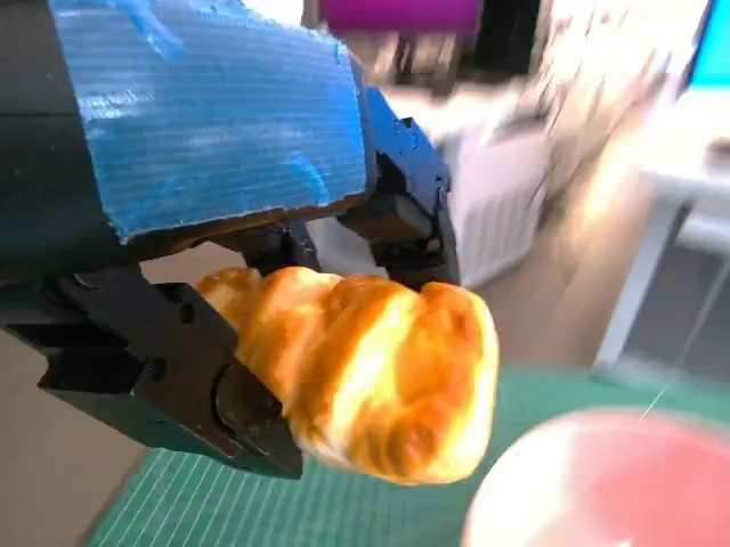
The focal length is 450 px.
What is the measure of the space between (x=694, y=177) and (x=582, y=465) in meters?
0.75

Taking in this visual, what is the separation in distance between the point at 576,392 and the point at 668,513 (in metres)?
0.17

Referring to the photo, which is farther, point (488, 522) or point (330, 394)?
point (488, 522)

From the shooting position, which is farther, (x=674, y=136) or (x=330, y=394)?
(x=674, y=136)

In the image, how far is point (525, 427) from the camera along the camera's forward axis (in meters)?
0.37

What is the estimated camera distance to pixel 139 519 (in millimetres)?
288

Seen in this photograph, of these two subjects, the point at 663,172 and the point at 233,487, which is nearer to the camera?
the point at 233,487

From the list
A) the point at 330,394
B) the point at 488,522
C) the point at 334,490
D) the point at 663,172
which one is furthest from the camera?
the point at 663,172

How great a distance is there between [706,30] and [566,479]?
954 millimetres

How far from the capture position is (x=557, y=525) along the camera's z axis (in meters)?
0.25

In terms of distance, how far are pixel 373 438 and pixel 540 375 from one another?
0.37m

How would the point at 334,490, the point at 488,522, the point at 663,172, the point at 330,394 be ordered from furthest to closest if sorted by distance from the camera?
the point at 663,172 → the point at 334,490 → the point at 488,522 → the point at 330,394

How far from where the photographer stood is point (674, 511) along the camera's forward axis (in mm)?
244

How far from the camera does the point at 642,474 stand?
246 mm

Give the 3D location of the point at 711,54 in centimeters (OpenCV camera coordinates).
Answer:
(64.4, -41.2, 82.2)

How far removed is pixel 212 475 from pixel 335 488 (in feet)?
0.29

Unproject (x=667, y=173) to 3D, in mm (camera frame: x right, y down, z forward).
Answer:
(548, -185, 797)

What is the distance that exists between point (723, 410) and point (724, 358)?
757mm

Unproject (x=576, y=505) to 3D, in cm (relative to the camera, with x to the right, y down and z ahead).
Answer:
(12.2, 13.1, 25.4)

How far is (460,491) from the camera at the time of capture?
1.030 feet

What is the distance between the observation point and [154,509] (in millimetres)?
294

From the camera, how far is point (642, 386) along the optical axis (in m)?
0.41

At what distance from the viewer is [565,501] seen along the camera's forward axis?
25.1 centimetres
